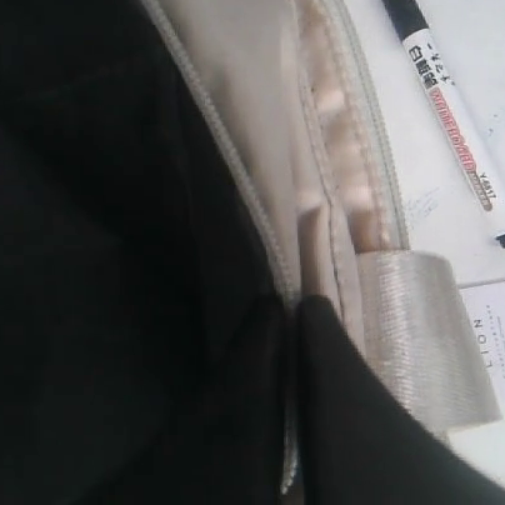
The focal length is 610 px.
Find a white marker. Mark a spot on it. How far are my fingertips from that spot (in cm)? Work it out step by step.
Where the fingertips would meet: at (290, 341), depth ≈ 12.0 cm
White marker: at (449, 104), depth ≈ 26.7 cm
Ahead = object depth − fingertip depth = 26.7 − 12.0 = 14.7 cm
Right of the fingertips ≈ 7.1 cm
Down from the fingertips ≈ -6.4 cm
Total distance = √(ahead² + right² + down²) = √(14.7² + 7.1² + (-6.4)²) = 17.5 cm
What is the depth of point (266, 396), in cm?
8.2
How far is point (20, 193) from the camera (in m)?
0.202
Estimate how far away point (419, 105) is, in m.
0.277
